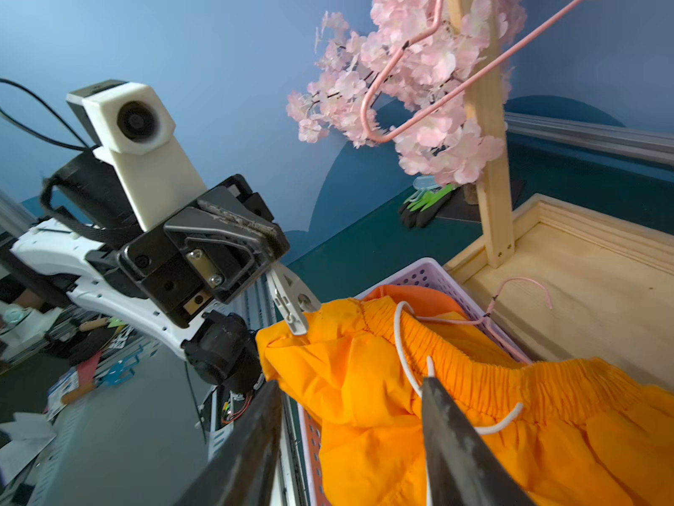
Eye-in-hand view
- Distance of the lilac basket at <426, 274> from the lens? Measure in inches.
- About 18.1 inches
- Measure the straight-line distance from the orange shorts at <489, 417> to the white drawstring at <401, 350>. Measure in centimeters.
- About 8.5 centimeters
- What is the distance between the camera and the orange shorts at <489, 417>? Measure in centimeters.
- About 23.7 centimeters
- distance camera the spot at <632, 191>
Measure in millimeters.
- About 471 millimeters
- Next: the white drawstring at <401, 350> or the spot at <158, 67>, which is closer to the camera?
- The white drawstring at <401, 350>
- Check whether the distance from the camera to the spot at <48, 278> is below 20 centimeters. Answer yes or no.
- No
